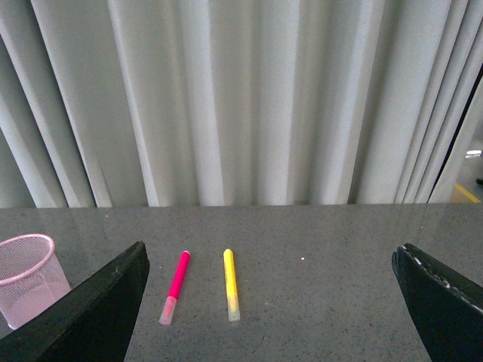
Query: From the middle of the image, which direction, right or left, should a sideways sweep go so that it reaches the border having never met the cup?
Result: right
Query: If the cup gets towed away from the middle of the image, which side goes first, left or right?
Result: left
